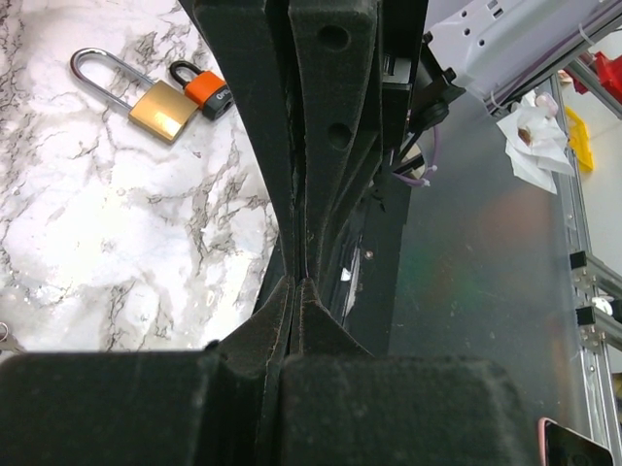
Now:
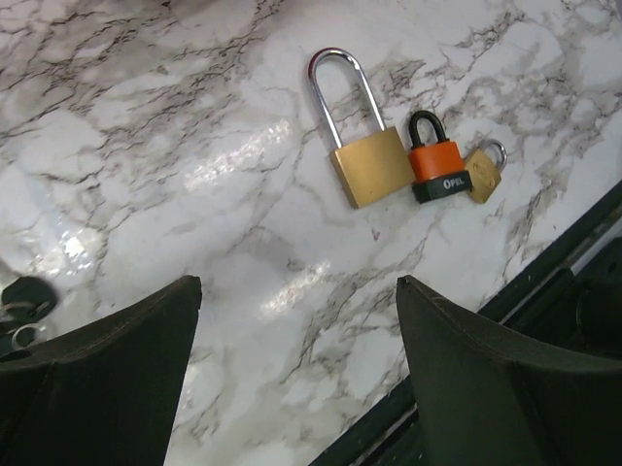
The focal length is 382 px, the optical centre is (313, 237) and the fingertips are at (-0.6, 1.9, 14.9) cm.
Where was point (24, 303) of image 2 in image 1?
out of view
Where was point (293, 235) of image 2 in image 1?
[139, 182]
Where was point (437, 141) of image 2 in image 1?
[197, 75]
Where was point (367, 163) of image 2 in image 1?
[158, 111]
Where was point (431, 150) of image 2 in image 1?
[197, 82]
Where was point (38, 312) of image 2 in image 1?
out of view
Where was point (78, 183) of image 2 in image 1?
out of view
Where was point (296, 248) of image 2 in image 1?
[148, 188]
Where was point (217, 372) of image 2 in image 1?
[147, 289]
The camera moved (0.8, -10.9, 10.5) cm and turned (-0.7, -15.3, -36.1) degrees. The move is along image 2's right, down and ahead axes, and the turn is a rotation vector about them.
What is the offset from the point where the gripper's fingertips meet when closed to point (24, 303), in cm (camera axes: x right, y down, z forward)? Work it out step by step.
In image 1: out of view, so can't triangulate
Depth by eye ≈ 19.7 cm
Right of the camera ≈ -15.1 cm
Down from the camera ≈ 3.4 cm
Offset = (right, down, depth) - fingertips = (-15.1, 3.4, 19.7) - (-0.6, 1.9, 14.9) = (-14.5, 1.5, 4.8) cm
Between the fingers? no
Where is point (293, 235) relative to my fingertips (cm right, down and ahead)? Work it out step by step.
In image 1: (139, 182)
Lens distortion: small
Corrected for the turn = (139, 182) rotated by (0.7, 15.3, 36.1) degrees = (306, 125)
Shift in y = 125 - 235 = -110 px
Pixels from centre = 125 - 237 = -112 px
Depth = (focal length * move down - pixels from centre * move ahead) / shift = (382 * (-10.9) - (-112) * 10.5) / (-110) = (-4163.8 - (-1176)) / (-110) = -2987.8 / (-110) = 27.2 cm
Right of the camera = (x - centre x) * depth / focal length = (293 - 313) * 27.2 / 382 = -1.4 cm
Down from the camera = (y - centre y) * depth / focal length = (235 - 237) * 27.2 / 382 = -0.1 cm
Offset = (right, down, depth) - fingertips = (-1.4, -0.1, 27.2) - (-0.6, 1.9, 14.9) = (-0.8, -2.0, 12.3) cm
Between the fingers? no
